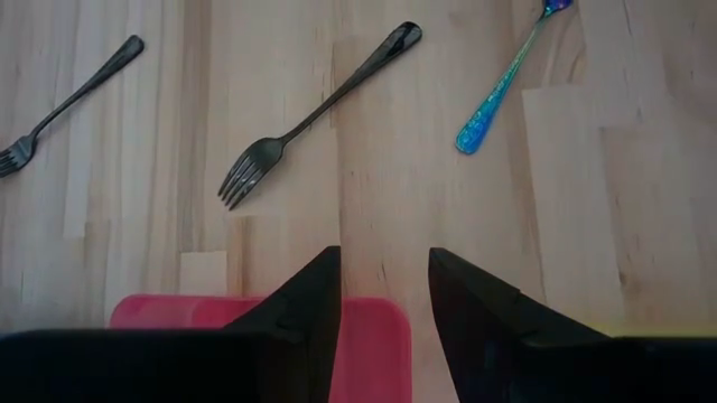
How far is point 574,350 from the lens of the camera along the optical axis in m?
0.048

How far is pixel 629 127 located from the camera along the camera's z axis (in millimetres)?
247

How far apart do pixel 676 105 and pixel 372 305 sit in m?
0.249

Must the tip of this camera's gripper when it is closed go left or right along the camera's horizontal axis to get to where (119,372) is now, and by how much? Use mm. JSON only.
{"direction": "left", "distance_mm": 34}

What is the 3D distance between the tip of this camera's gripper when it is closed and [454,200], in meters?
0.164

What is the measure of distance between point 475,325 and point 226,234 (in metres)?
0.252

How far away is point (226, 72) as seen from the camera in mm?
312

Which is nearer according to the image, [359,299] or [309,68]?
[359,299]

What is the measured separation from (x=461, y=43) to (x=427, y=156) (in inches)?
3.65

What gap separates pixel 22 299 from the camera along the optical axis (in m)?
0.317

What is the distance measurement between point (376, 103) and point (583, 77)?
0.489 feet

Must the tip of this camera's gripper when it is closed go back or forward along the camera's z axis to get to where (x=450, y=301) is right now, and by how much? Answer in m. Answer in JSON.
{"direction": "back", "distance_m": 0.022}

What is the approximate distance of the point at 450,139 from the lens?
0.268 meters

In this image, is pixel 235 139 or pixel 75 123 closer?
pixel 235 139

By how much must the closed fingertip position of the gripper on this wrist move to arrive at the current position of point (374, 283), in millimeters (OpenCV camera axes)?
(0, 38, 154)

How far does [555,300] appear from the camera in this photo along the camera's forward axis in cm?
24.0

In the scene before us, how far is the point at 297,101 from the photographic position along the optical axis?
0.295 meters

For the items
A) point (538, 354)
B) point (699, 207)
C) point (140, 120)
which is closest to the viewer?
point (538, 354)

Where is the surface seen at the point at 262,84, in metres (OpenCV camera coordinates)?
(-0.082, -0.101, 0.304)

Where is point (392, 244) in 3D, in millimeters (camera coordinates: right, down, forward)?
(23, 29, 265)

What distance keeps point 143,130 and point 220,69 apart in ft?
0.286

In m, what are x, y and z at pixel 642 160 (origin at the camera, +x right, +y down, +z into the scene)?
(0.190, -0.030, 0.242)

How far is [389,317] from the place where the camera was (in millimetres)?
258

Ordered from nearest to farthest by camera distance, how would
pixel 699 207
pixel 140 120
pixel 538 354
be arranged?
pixel 538 354 → pixel 699 207 → pixel 140 120

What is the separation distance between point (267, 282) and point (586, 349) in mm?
257

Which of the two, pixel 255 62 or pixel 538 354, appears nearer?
pixel 538 354

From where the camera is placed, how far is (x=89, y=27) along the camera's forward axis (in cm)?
34.8
